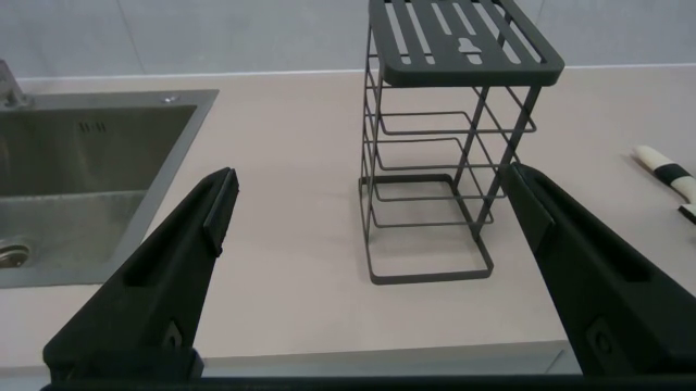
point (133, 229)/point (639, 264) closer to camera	point (639, 264)
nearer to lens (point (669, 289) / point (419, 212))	point (669, 289)
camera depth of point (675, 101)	65 cm
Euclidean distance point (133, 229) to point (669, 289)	44 cm
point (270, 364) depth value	30 cm
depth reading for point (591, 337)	9 cm
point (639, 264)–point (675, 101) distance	79 cm
